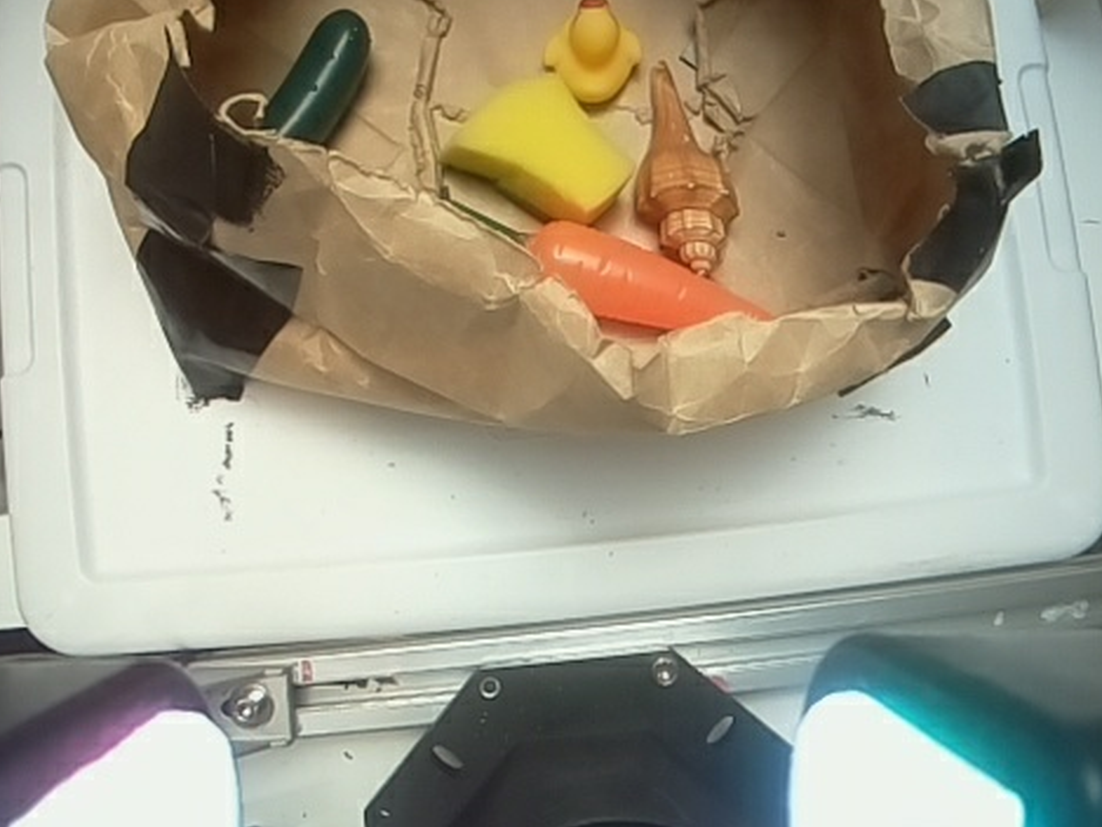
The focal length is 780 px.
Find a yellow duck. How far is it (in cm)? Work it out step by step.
Position in the image: (597, 52)
Edge pixels: (567, 24), (625, 83)
Size in pixels = √((625 - 567)² + (83 - 24)²) = 83 px
Real size ≈ 3.0 cm
Distance from the camera = focal length · real size / size in pixels = 780 · 3.0 / 83 = 28.2 cm
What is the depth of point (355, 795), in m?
0.279
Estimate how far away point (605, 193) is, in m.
0.267
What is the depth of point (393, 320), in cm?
19.0
